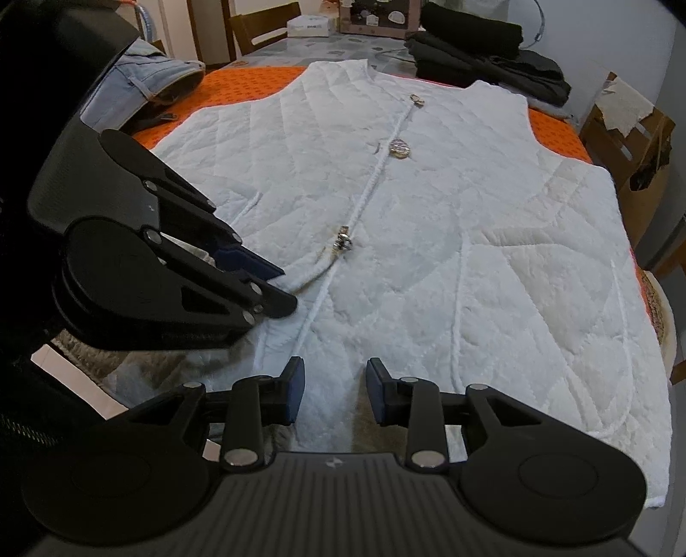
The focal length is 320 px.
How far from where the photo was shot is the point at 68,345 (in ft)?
0.58

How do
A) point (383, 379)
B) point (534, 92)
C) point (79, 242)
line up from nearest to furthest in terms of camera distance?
point (79, 242) → point (383, 379) → point (534, 92)

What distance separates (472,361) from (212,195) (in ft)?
0.79

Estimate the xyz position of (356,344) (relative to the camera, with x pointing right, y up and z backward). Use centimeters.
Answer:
(1.4, -3.2, -18.3)

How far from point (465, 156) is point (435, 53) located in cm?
35.9

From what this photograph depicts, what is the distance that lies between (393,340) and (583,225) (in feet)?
0.67

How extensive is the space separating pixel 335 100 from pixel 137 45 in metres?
0.46

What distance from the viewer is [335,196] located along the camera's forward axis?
0.26m

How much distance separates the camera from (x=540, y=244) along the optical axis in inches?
8.23

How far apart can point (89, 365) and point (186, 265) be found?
0.15m

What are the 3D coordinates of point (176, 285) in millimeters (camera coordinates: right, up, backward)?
(-52, 1, -98)

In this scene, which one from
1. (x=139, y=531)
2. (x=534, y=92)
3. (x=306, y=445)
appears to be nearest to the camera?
(x=139, y=531)

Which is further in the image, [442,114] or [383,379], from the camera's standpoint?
[442,114]

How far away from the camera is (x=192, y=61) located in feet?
1.52

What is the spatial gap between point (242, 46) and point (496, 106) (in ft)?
2.47

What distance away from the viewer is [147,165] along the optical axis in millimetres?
132

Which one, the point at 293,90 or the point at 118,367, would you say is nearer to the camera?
the point at 118,367

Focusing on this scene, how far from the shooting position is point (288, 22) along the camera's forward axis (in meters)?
0.77

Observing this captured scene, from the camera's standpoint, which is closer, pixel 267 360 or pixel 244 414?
pixel 244 414

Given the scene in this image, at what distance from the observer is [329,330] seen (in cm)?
18.8

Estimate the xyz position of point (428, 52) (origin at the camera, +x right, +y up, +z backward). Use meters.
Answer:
(0.186, 0.456, -0.475)

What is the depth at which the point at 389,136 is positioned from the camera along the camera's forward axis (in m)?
0.32

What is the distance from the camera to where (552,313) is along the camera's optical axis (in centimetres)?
17.9
